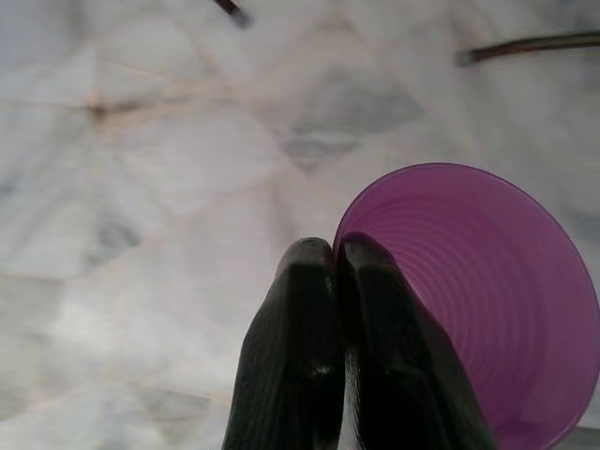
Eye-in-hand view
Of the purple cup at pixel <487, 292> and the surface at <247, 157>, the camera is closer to the purple cup at pixel <487, 292>.
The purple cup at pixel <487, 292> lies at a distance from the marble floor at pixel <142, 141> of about 78 cm.
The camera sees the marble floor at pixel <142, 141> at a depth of 77 cm.
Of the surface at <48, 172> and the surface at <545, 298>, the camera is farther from the surface at <48, 172>.
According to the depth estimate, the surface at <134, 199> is 76 cm from the camera.
